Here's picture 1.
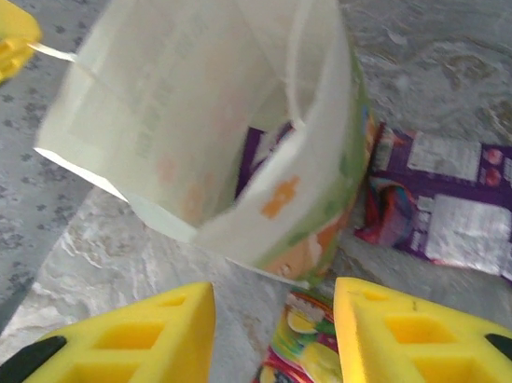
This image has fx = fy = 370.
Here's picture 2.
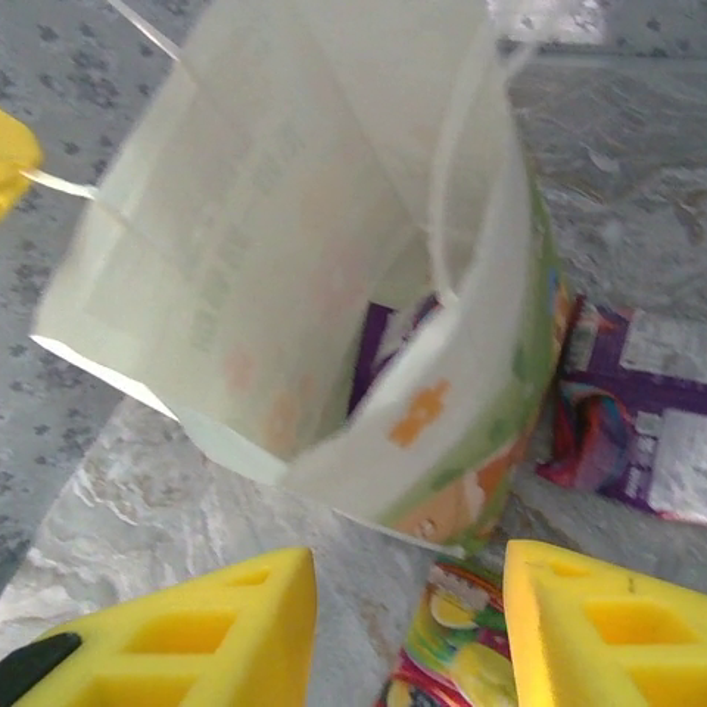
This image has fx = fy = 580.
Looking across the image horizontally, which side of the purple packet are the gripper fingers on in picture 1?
Left.
